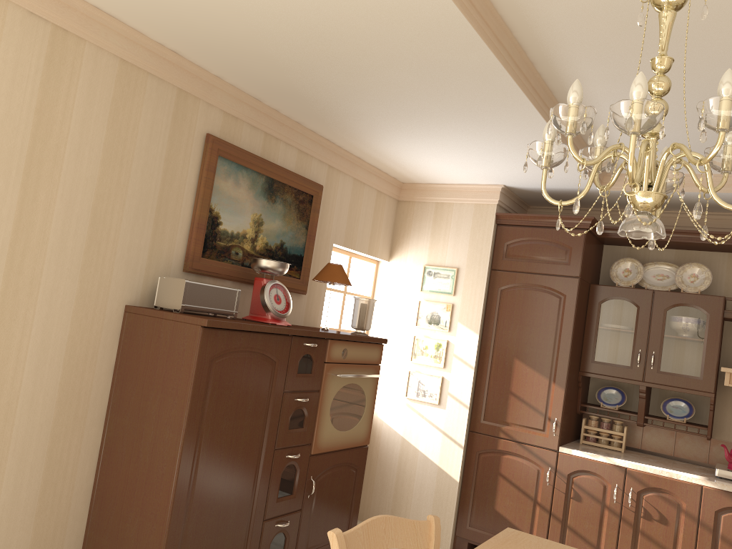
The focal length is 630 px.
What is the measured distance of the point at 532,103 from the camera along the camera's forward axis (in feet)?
9.24

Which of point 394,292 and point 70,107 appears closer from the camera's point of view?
point 70,107

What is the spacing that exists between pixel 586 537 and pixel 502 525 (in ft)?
1.72

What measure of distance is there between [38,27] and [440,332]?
10.0 ft

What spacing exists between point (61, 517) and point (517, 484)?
2.71 m

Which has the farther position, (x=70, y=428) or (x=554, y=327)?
(x=554, y=327)

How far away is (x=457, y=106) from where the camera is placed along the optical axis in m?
3.00

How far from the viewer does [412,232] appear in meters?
4.71

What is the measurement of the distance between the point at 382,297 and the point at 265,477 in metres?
2.05

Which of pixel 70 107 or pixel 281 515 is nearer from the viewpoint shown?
pixel 70 107

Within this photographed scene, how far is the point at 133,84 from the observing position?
8.96 feet

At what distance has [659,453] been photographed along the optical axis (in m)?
4.23

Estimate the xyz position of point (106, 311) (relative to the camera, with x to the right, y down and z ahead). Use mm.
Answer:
(-1112, 158, 2720)

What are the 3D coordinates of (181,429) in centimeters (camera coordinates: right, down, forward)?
(-73, 62, 252)

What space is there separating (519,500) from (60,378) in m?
2.89

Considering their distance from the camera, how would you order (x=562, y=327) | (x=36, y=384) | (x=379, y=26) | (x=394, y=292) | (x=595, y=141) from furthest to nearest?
1. (x=394, y=292)
2. (x=562, y=327)
3. (x=36, y=384)
4. (x=379, y=26)
5. (x=595, y=141)

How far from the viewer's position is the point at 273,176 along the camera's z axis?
3513 mm

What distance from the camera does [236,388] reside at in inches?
108

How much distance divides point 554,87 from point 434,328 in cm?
209

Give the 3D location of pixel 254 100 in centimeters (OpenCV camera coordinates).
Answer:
(-58, -91, 332)

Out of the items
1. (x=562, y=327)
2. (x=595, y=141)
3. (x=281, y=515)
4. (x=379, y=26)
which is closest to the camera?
(x=595, y=141)

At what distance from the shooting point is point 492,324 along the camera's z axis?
434 centimetres

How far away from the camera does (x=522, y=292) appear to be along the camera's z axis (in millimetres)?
4266
